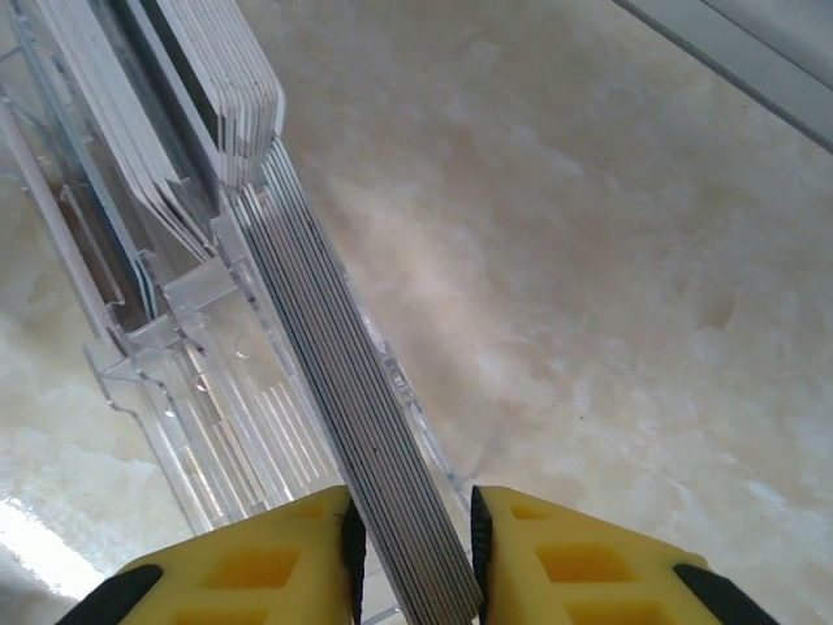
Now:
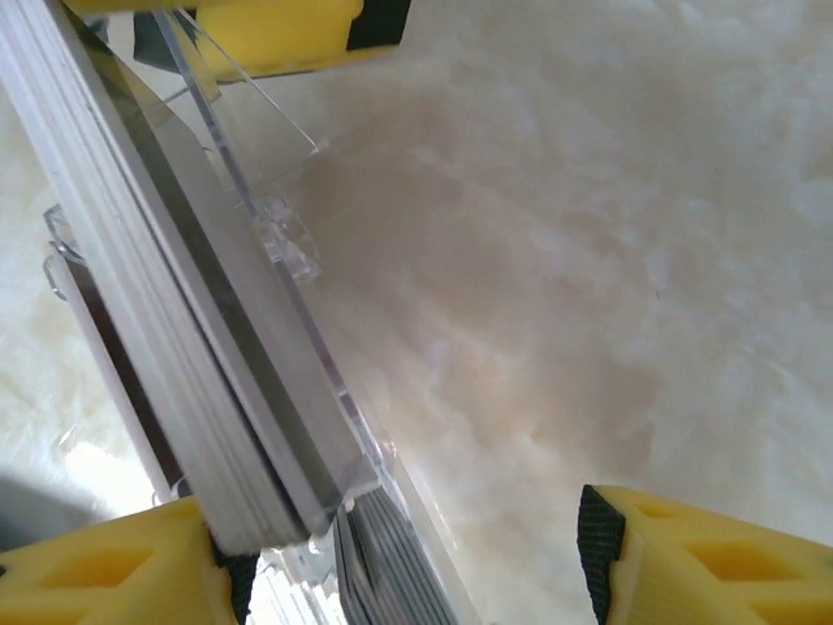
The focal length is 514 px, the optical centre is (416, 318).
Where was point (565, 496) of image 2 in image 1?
hidden
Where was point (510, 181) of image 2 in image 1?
[462, 310]
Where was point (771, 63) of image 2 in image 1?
[674, 232]
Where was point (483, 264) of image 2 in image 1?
[435, 382]
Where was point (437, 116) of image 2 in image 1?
[402, 248]
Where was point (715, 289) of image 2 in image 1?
[628, 415]
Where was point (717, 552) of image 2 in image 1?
on the gripper
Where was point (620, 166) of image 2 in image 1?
[554, 305]
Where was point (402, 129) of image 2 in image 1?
[370, 256]
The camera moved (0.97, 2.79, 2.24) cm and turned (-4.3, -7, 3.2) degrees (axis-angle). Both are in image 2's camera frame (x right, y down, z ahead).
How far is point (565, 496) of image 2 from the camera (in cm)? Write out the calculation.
Same point in image 1: hidden, so can't triangulate
Estimated depth ≈ 17.7 cm
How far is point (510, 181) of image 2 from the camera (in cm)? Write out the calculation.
Same point in image 1: (462, 310)
Lens distortion: small
Without the rotation = (462, 310) rotated by (4.3, 7, -3.2) degrees = (525, 266)
Disparity in y = 266 − 181 = 85 px
Pixels from centre = 266 − 318 = -52 px
Depth = (focal length × move down − pixels from centre × move ahead) ÷ disparity = (514 × 2.79 − (-52) × 2.24) ÷ 85 = (1434.06 − (-116.48)) ÷ 85 = 1550.54 ÷ 85 = 18.2 cm
